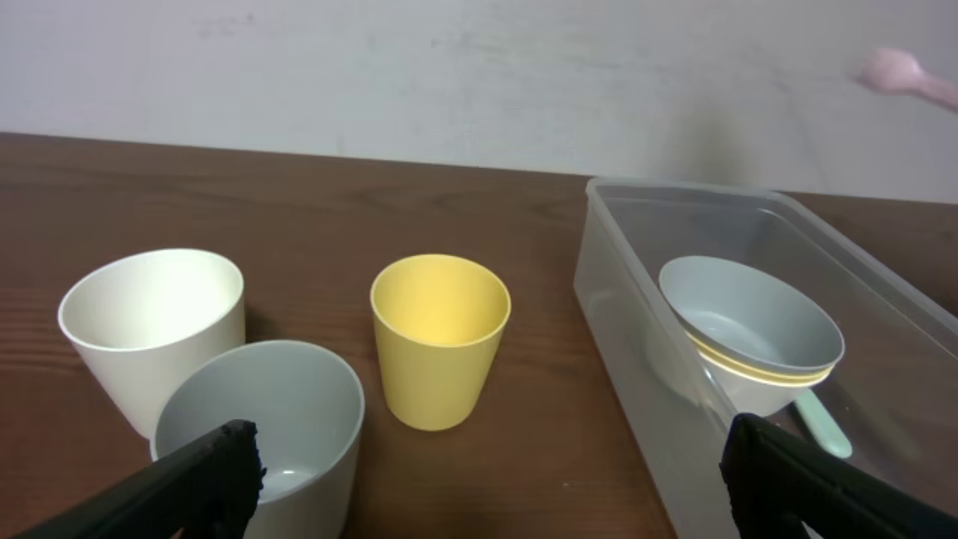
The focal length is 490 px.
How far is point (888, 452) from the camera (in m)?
0.314
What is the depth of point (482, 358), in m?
0.255
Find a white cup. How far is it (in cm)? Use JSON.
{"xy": [151, 316], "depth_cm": 26.6}
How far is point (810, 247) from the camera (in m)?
0.363
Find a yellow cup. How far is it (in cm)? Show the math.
Pixel: (440, 300)
Endpoints: (440, 255), (440, 428)
Size in pixels = 428 − 255 = 173 px
Physical size ≈ 10.2 cm
Distance from the camera = focal length × physical size ÷ size in pixels = 490 × 10.2 ÷ 173 = 28.9 cm
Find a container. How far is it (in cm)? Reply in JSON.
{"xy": [886, 394], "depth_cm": 30.9}
